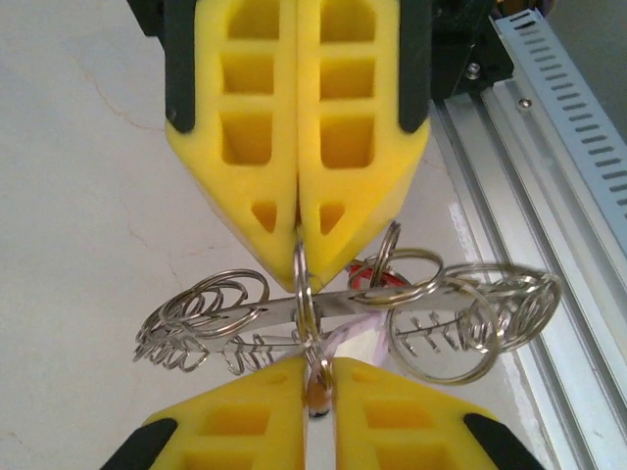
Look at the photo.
- depth order the spot at x=257, y=108 vs the spot at x=564, y=23 - farther: spot at x=564, y=23
- the spot at x=585, y=426 distance to camera (mm): 219
- closest to lens, the spot at x=587, y=442 or the spot at x=604, y=275: spot at x=587, y=442
- camera range to the spot at x=37, y=362 (mm): 288
- the spot at x=257, y=108 to the spot at x=587, y=442 dist (mm): 260
